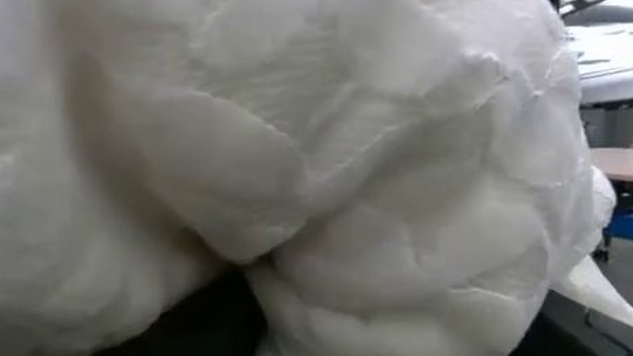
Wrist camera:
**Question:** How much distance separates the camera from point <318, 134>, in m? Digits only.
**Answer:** 0.061

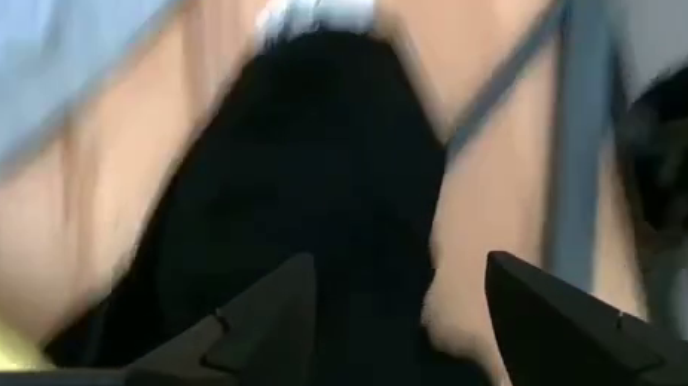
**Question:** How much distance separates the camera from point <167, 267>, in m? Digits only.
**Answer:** 0.155

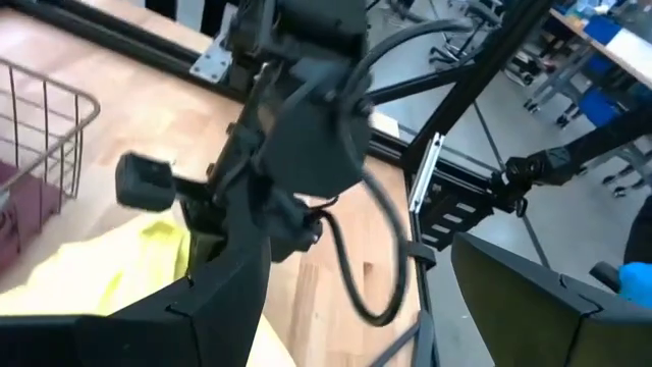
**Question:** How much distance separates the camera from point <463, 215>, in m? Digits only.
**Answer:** 0.741

